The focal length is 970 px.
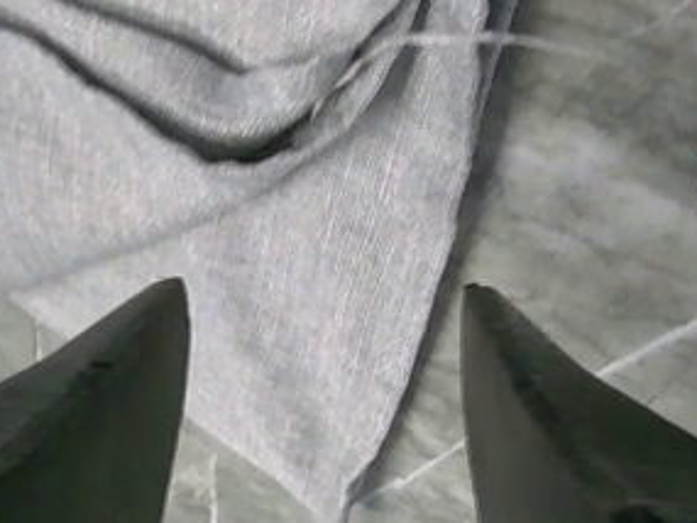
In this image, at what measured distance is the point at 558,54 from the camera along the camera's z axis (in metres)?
0.162

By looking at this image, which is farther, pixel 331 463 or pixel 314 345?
pixel 331 463

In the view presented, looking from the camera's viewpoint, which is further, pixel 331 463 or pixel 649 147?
pixel 331 463

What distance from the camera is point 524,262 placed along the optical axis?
0.635 ft

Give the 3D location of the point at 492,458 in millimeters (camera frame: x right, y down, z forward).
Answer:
(17, 24, 118)

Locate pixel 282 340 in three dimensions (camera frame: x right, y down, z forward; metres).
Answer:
(-0.017, 0.020, 0.249)

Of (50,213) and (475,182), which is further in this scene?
(50,213)

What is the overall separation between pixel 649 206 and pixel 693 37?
3.3cm

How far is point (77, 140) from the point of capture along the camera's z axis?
0.244 metres

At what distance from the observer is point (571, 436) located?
89mm

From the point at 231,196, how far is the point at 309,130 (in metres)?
0.034

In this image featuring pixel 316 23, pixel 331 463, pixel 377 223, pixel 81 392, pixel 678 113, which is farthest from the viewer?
pixel 331 463

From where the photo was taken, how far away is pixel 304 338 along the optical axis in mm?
243

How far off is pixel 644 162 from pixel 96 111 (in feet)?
0.434

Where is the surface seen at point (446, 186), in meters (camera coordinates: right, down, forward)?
(0.020, -0.015, 0.192)

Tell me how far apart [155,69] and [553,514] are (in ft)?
0.520

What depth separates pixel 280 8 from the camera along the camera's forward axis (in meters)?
0.189

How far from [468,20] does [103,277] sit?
6.02 inches

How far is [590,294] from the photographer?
189mm

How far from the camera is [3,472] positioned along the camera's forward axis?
79 mm

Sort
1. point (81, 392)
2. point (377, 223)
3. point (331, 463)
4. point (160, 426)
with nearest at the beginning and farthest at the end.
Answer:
point (81, 392) < point (160, 426) < point (377, 223) < point (331, 463)

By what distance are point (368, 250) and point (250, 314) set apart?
48mm

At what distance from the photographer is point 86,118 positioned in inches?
9.34
